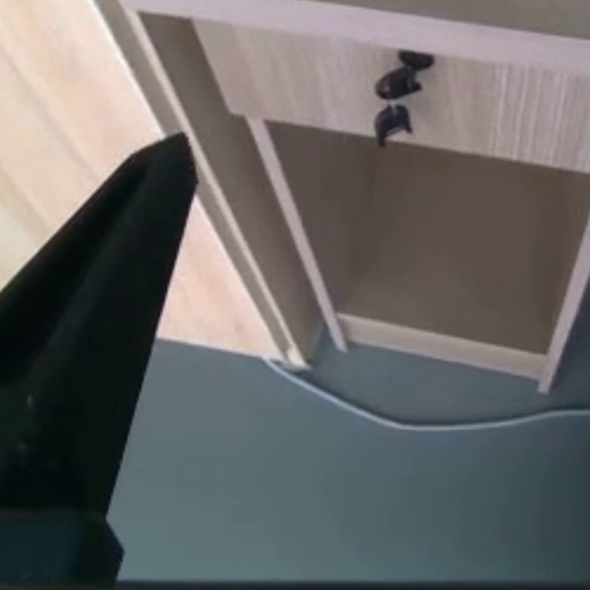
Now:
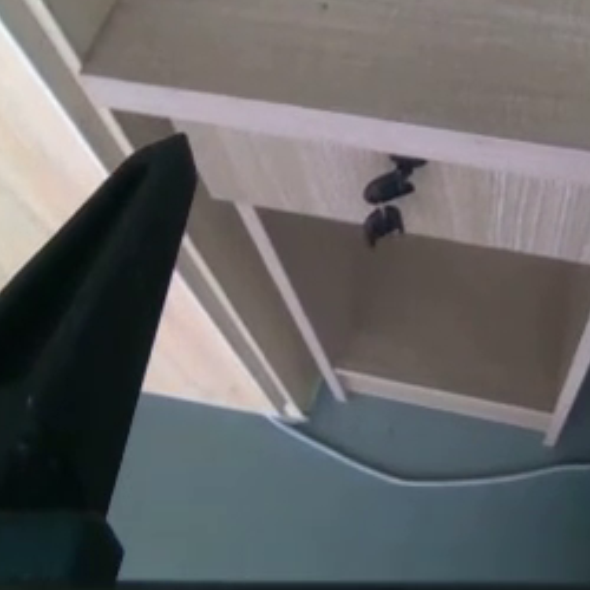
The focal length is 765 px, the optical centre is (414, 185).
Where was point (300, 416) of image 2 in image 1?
[303, 364]
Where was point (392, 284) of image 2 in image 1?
[393, 233]
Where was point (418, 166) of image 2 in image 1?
[425, 67]
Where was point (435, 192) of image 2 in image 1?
[440, 94]
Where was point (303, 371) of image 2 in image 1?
[306, 315]
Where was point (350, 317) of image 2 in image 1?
[352, 264]
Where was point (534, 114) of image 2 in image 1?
[533, 8]
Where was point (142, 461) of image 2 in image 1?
[149, 406]
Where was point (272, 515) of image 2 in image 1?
[275, 456]
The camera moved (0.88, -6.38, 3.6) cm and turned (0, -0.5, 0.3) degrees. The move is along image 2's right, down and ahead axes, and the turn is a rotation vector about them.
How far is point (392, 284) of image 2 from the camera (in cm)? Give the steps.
Match in image 1: (393, 233)
Lens distortion: small
Without the rotation = (393, 233) rotated by (0, 0.5, -0.3) degrees = (400, 233)
Disparity in y = 233 − 284 = -51 px
Pixels from centre = 233 − 185 = 48 px
Depth = (focal length × move down − pixels from centre × move ahead) ÷ disparity = (765 × (-6.38) − 48 × 3.6) ÷ (-51) = (-4880.7 − 172.8) ÷ (-51) = -5053.5 ÷ (-51) = 99.1 cm
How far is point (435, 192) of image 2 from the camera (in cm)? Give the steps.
Match in image 1: (440, 94)
Lens distortion: small
Without the rotation = (440, 94) rotated by (0, 0.5, -0.3) degrees = (446, 94)
Disparity in y = 94 − 192 = -98 px
Pixels from centre = 94 − 185 = -91 px
Depth = (focal length × move down − pixels from centre × move ahead) ÷ disparity = (765 × (-6.38) − (-91) × 3.6) ÷ (-98) = (-4880.7 − (-327.6)) ÷ (-98) = -4553.1 ÷ (-98) = 46.5 cm
